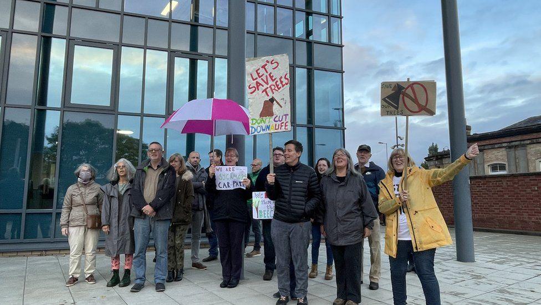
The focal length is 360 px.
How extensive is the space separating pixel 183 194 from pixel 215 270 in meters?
1.61

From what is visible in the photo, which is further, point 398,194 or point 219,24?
point 219,24

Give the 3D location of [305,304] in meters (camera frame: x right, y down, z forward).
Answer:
(0.42, 1.84, 4.38)

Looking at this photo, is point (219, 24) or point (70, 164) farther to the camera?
point (219, 24)

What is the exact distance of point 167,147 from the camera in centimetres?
954

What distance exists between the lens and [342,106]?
11500 millimetres

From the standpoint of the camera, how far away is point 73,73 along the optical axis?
9.12 metres

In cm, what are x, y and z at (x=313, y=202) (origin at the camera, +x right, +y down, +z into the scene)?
(54, 62, 450)

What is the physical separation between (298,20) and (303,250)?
29.2 feet

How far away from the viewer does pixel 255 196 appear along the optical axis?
5.35 meters

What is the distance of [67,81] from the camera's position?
8992 millimetres

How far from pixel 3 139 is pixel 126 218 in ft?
16.4

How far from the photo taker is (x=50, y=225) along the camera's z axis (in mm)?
8359

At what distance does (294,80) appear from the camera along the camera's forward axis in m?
11.1

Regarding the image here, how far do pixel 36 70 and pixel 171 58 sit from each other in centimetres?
322

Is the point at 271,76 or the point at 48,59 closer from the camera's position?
the point at 271,76

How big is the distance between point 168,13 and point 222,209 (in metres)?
7.10

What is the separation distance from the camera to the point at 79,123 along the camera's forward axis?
891 centimetres

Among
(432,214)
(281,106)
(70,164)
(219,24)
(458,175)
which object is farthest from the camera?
(219,24)

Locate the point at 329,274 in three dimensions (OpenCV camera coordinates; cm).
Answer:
(95, 196, 581)

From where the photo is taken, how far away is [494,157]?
77.6 ft

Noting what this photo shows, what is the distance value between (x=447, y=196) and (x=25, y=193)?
1414cm

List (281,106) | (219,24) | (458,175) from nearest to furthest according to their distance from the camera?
(281,106)
(458,175)
(219,24)
